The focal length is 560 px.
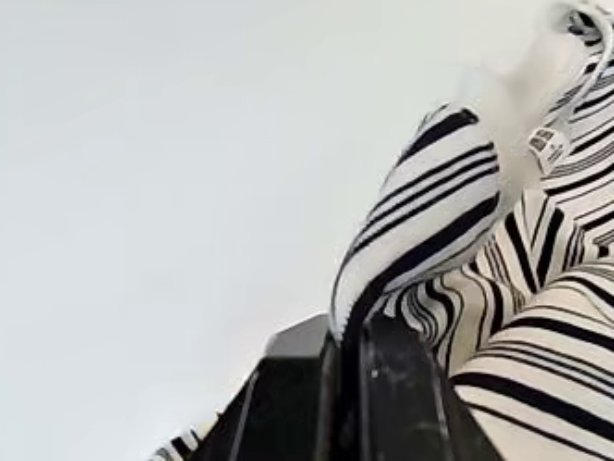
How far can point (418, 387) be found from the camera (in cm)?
6.7

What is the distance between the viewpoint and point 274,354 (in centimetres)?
7.6

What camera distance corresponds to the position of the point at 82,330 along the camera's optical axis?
19.9 cm

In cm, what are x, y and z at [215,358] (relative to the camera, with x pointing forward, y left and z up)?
(19.6, 3.2, -4.5)

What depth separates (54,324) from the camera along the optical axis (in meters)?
0.199

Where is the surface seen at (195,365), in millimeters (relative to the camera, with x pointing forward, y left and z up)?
(194, 38, -47)

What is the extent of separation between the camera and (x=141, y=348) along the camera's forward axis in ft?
0.643

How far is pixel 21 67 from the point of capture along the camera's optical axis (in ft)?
0.961

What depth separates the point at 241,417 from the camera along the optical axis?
2.59 inches

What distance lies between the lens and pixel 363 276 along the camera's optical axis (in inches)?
3.36

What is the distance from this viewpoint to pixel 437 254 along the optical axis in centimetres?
8.8
